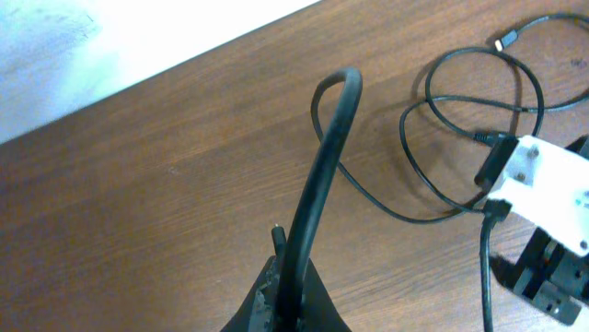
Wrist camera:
i need the depth for the surface at [218, 252]
431 mm.

Looking at this photo, is the surface at [401, 78] farther from the camera than the surface at [192, 87]?
Nope.

The surface at [560, 51] — depth?
369 mm.

What is the distance between the camera and the surface at [155, 230]?
454 mm.

Need depth of the surface at [41, 179] from the camera.
506 mm.

